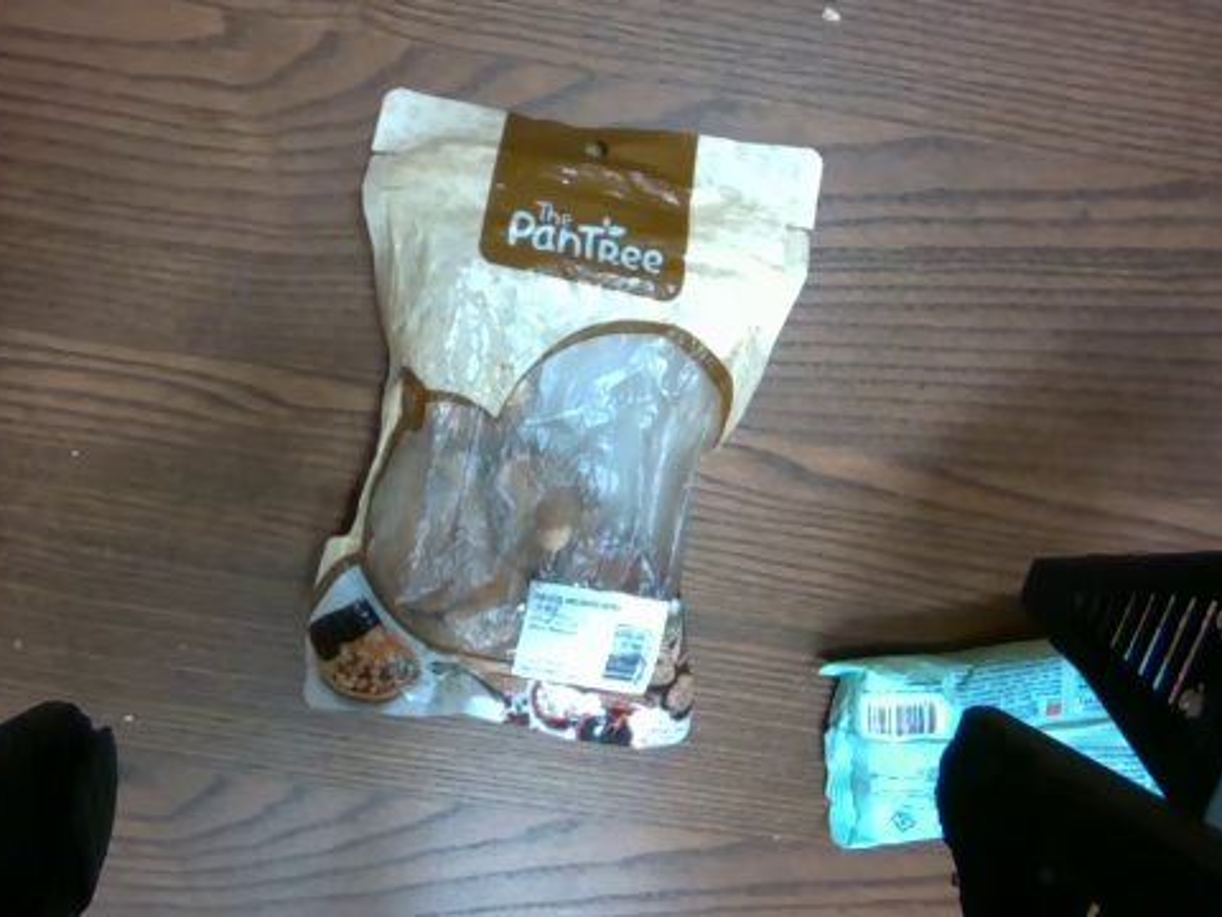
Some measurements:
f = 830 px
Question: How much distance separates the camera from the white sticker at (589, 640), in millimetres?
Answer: approx. 289 millimetres

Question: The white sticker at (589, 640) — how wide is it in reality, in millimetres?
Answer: approx. 48 millimetres

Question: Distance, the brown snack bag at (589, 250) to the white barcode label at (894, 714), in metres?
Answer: approx. 0.206 metres

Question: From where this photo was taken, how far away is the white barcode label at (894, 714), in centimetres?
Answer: approx. 30.9 centimetres

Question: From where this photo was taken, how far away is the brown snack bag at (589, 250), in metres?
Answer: approx. 0.279 metres

